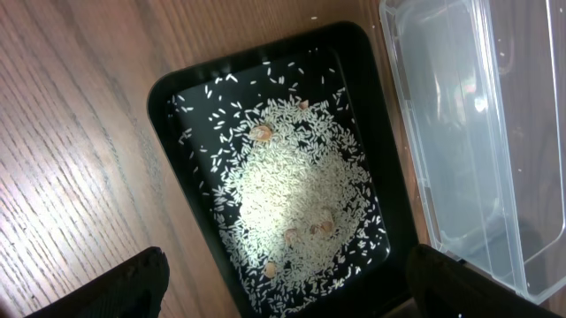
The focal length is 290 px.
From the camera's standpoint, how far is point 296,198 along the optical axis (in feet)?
0.938

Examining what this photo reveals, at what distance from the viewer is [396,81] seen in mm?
306

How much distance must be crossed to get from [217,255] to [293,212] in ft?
0.271

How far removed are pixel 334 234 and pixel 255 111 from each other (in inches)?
6.07

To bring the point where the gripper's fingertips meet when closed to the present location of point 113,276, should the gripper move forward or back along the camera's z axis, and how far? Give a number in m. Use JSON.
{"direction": "back", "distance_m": 0.025}

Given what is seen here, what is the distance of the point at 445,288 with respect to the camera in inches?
2.94

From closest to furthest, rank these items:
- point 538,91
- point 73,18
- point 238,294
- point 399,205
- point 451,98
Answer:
point 73,18 → point 238,294 → point 399,205 → point 451,98 → point 538,91

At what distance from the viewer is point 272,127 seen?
26.9cm

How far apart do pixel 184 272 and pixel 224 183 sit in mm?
91

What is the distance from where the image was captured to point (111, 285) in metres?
0.067

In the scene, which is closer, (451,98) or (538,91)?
(451,98)

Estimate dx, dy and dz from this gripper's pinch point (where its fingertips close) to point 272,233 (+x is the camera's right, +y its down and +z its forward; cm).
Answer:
(-1.2, 3.9, 18.8)

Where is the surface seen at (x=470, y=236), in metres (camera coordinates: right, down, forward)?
(0.241, 0.100, 0.371)

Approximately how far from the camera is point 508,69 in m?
0.356

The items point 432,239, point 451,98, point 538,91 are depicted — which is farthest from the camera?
point 538,91

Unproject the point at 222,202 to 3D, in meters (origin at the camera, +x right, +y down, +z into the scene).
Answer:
(-0.058, 0.040, 0.264)

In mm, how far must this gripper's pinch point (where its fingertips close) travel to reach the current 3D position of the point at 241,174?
176

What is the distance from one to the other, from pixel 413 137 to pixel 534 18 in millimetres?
233

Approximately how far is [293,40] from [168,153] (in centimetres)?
14.4

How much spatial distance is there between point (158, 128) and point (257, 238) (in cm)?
13.7

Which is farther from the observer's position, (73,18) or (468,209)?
(468,209)

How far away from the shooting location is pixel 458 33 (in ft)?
1.051

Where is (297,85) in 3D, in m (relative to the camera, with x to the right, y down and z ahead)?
(0.011, -0.070, 0.272)

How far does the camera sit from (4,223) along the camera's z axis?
0.706ft

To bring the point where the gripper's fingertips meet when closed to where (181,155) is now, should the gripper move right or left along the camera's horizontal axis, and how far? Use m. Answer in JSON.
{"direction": "left", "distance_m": 0.088}

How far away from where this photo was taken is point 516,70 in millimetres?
361

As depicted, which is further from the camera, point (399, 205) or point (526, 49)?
point (526, 49)
